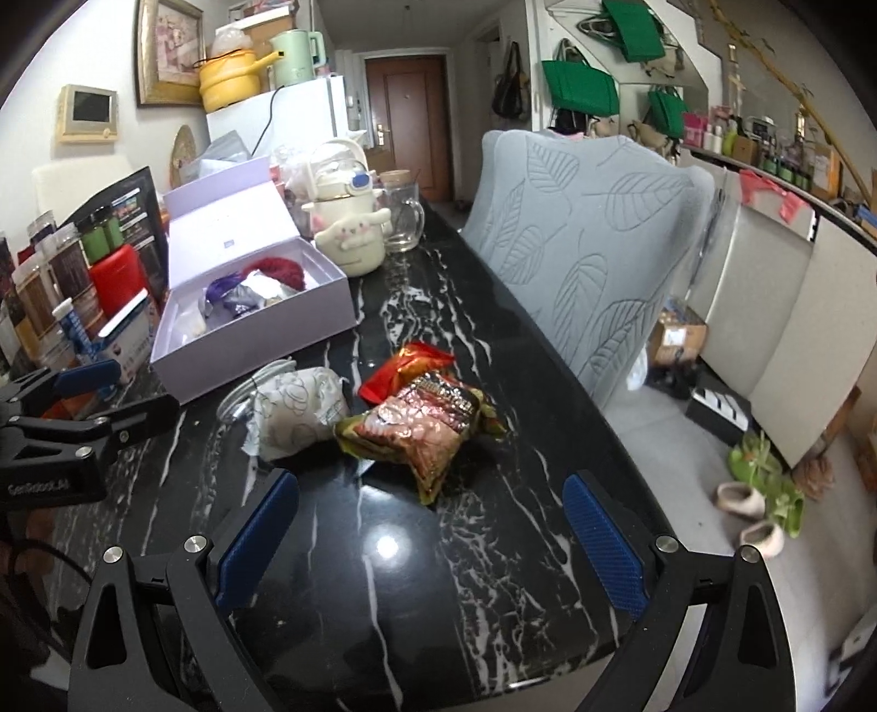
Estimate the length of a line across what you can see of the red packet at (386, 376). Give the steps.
Actual size ≈ 7.5 cm
Endpoints: (358, 391), (440, 350)
Size in pixels = sqrt((440 - 358)^2 + (391 - 350)^2) = 92 px
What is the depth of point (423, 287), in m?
0.41
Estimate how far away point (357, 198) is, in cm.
37.6
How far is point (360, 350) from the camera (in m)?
0.32
